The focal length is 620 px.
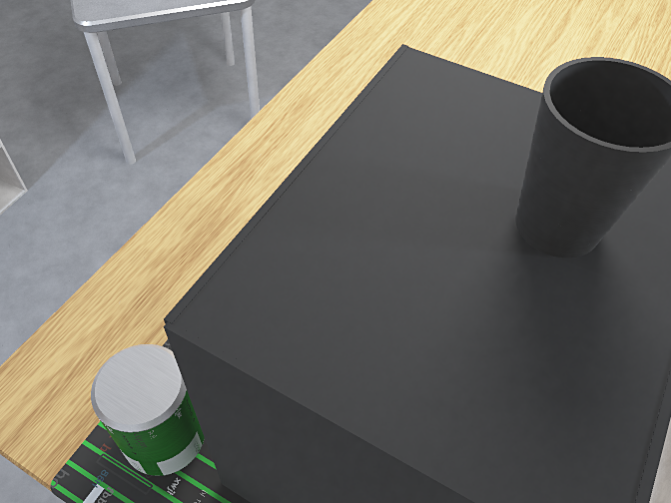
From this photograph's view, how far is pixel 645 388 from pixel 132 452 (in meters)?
0.379

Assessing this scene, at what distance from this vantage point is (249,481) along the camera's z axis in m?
0.478

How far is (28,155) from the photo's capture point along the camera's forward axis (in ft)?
5.931

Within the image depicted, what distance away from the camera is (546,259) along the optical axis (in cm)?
36.2

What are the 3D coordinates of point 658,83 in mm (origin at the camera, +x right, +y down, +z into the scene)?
(164, -85, 318)

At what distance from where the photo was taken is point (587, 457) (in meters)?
0.292

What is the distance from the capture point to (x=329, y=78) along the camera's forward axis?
0.893m

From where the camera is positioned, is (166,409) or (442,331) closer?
(442,331)

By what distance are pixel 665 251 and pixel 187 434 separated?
14.89 inches

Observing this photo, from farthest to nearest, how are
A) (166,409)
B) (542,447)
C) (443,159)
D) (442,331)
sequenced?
(166,409), (443,159), (442,331), (542,447)

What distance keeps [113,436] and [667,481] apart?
0.969 m

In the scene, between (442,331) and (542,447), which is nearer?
(542,447)

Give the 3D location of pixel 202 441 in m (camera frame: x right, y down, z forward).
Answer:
(-0.120, 0.171, 0.553)

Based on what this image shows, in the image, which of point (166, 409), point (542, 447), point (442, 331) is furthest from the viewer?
point (166, 409)

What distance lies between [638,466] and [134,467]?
0.414m

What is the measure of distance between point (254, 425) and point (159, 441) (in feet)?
0.500

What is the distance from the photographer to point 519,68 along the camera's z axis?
92.0 cm

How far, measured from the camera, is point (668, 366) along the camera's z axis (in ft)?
1.057

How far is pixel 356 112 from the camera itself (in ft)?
1.433

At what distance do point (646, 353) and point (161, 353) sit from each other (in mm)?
346

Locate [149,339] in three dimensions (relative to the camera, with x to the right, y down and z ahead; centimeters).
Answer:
(-18.9, 9.0, 62.6)

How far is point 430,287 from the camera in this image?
0.347 meters
